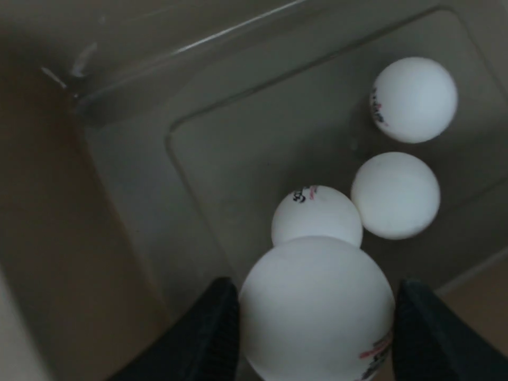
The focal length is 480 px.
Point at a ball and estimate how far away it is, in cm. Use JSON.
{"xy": [414, 93], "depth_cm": 22.1}
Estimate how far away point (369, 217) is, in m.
0.217
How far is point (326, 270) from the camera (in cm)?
11.2
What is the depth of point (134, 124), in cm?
23.2
